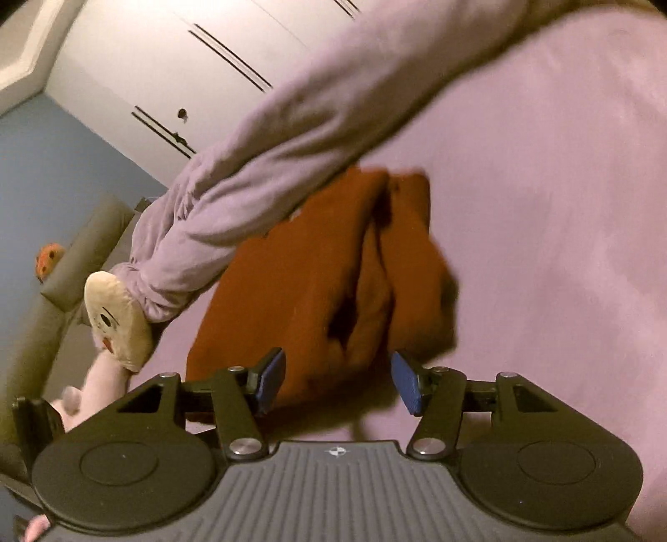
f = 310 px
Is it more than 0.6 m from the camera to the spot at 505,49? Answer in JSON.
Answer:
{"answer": false}
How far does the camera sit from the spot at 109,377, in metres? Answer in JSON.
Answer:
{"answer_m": 0.677}
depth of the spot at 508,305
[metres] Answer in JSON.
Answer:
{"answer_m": 0.157}
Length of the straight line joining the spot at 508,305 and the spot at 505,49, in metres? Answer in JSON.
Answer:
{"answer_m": 0.371}
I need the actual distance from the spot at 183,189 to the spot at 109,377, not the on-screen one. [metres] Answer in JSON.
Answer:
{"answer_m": 0.612}
